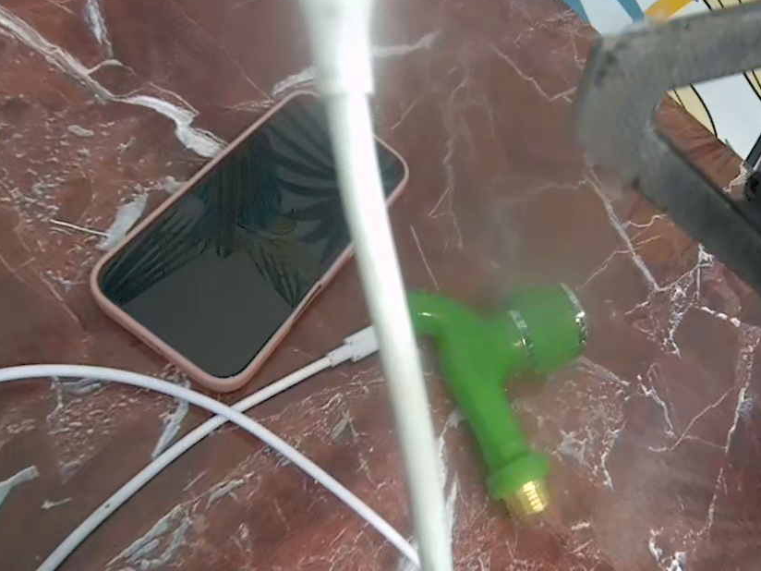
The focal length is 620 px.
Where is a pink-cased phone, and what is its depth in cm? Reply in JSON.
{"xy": [208, 380], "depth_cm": 24.3}
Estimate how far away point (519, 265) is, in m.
0.339
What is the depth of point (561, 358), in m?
0.287
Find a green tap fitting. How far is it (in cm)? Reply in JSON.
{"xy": [534, 334], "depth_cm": 28.0}
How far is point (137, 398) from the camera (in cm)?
24.0
